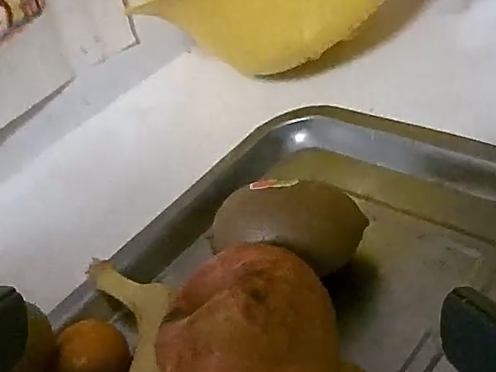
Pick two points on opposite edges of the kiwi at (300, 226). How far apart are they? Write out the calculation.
Real span ~ 6.1 cm
Opposite edges: (219, 209), (362, 239)
Span in the image = sqrt((362 - 219)**2 + (239 - 209)**2) = 146 px
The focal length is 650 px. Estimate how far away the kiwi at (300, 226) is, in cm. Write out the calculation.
Depth = focal length * real span / span in the image = 650 * 6.1 / 146 = 27.2 cm
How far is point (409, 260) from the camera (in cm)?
27.1
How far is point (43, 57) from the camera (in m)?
0.435
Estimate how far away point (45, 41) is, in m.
0.433
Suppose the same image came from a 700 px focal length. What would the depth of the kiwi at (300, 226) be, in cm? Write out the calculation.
Depth = focal length * real span / span in the image = 700 * 6.1 / 146 = 29.2 cm
